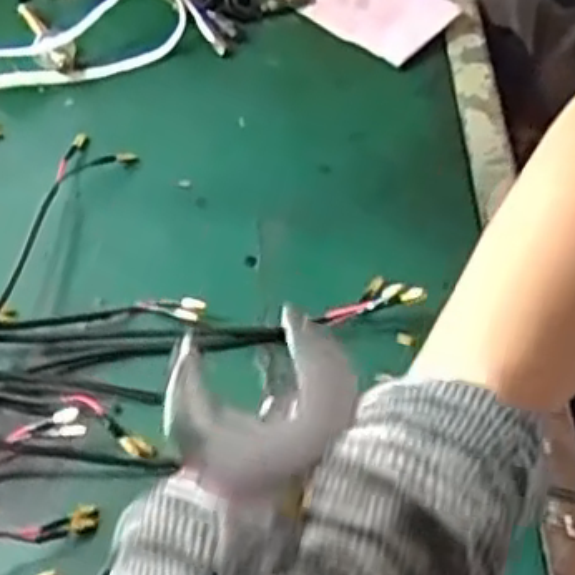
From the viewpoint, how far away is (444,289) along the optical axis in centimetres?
43.1

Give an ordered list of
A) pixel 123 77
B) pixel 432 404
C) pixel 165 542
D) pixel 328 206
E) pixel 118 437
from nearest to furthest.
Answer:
pixel 165 542 → pixel 432 404 → pixel 118 437 → pixel 328 206 → pixel 123 77

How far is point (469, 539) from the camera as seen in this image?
0.188 m

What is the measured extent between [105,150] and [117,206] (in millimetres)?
35

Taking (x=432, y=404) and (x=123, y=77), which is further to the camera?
(x=123, y=77)

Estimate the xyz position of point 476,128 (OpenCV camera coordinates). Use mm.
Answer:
(91, -77, 484)

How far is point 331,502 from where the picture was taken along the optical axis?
0.177 meters

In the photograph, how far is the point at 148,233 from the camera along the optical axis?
467mm

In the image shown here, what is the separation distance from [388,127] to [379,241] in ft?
0.222

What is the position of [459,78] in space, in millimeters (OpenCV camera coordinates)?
(86, -105, 501)

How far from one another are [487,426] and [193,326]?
223mm

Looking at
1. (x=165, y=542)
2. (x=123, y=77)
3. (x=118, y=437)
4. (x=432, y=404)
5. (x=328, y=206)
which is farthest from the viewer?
(x=123, y=77)

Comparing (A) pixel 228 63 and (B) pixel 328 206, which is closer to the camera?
(B) pixel 328 206

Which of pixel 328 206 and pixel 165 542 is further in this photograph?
pixel 328 206

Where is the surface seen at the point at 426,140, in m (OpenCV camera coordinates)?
(0.067, -0.071, 0.480)

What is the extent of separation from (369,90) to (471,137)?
58 millimetres

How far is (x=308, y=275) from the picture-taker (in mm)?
440

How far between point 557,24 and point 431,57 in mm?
364

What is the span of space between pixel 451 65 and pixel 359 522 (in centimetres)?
37.5

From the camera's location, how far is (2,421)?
0.409 metres

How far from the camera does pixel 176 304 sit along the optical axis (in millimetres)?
424

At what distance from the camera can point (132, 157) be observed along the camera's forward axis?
485 mm

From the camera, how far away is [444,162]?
0.469 meters
